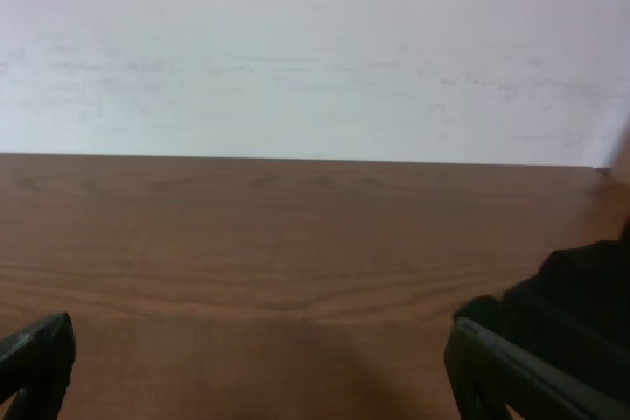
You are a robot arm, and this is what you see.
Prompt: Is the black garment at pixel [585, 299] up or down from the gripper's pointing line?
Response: down

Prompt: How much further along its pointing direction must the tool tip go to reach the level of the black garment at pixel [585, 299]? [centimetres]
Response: 19.8 centimeters

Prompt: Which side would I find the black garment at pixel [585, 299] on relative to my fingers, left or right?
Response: right

